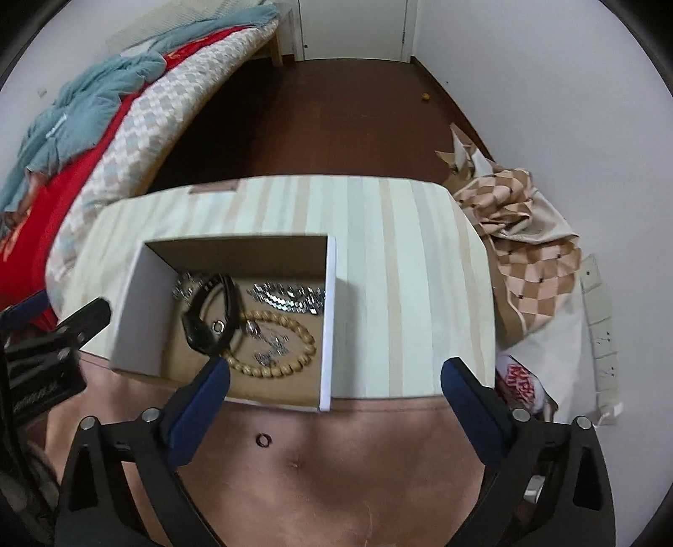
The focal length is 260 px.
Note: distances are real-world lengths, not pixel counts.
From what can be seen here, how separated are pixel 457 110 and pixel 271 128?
974 millimetres

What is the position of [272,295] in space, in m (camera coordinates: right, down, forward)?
(-0.057, 0.009, 0.235)

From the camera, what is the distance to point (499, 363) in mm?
519

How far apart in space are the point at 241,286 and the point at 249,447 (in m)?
0.15

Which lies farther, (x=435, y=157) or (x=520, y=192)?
(x=435, y=157)

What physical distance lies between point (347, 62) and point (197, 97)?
5.164 feet

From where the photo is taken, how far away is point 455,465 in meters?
0.17

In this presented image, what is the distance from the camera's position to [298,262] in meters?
0.22

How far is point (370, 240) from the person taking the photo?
25.9 centimetres

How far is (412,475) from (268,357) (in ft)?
0.55

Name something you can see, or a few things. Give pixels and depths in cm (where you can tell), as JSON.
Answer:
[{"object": "small dark ring", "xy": [263, 441]}, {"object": "black watch-like strap", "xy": [206, 312], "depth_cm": 23.1}, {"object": "desk", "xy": [379, 471], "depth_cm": 17.5}, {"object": "open white cardboard box", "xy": [328, 320], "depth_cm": 15.7}, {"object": "flat silver link chain", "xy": [290, 297]}]

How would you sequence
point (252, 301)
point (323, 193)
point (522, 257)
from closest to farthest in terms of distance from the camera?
point (252, 301)
point (323, 193)
point (522, 257)

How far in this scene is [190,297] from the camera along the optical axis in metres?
0.24

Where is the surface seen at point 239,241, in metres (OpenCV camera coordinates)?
(-0.074, -0.034, 0.189)

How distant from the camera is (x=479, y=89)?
0.79m

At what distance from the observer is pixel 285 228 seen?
26.8cm

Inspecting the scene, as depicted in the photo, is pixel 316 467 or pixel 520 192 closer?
pixel 316 467

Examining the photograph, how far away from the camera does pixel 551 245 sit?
0.46 meters
